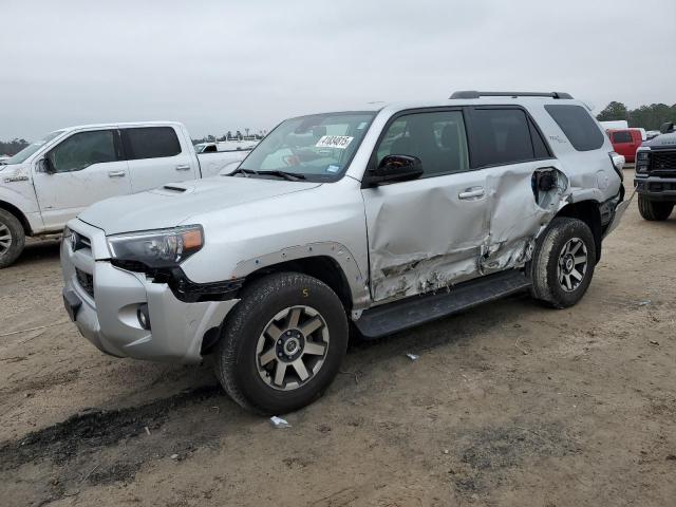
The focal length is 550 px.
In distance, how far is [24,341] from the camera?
476cm

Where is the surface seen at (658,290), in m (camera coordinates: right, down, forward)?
(3.21, 0.38, 5.50)

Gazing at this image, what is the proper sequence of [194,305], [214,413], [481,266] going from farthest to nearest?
[481,266] → [214,413] → [194,305]

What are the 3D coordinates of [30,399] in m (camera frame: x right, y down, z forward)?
(-2.04, 0.97, 3.65)

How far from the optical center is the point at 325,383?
11.2 ft

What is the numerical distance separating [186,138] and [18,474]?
7000mm

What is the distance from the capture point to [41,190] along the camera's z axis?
7.89 meters

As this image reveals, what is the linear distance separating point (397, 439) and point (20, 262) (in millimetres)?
7387

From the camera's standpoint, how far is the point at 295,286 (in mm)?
3143

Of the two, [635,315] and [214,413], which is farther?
[635,315]

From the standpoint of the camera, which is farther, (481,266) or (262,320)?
(481,266)

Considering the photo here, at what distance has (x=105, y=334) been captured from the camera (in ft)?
9.82

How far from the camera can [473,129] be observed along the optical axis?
428cm

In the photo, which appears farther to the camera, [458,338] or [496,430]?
[458,338]

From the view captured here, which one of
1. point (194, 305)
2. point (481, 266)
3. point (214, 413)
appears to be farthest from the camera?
point (481, 266)

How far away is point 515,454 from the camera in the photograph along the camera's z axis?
284 cm

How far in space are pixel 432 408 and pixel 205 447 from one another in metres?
1.35

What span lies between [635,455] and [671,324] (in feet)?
7.31

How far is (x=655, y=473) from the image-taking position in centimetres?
264

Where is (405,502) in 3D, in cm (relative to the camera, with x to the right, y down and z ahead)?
(31, 114, 251)

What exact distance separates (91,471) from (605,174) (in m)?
4.76

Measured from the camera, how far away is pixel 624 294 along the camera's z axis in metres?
5.46

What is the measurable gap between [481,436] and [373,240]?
133 cm
